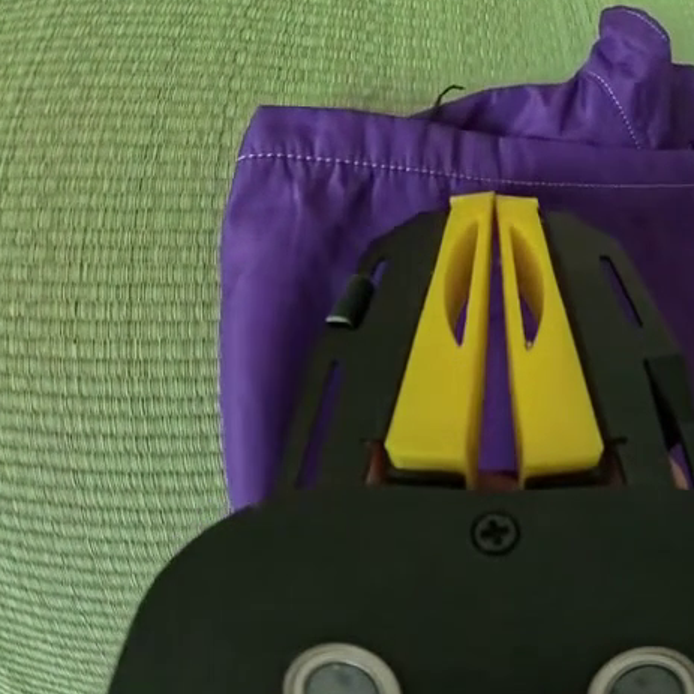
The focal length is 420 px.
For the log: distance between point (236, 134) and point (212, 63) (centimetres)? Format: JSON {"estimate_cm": 5.6}
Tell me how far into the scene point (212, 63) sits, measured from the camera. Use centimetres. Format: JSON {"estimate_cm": 23.5}
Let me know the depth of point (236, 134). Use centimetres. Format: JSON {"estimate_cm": 23.8}
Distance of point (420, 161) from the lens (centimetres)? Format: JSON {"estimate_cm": 23.2}
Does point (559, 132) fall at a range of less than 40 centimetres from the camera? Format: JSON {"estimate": true}
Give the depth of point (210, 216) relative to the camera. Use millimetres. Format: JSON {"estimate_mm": 238}
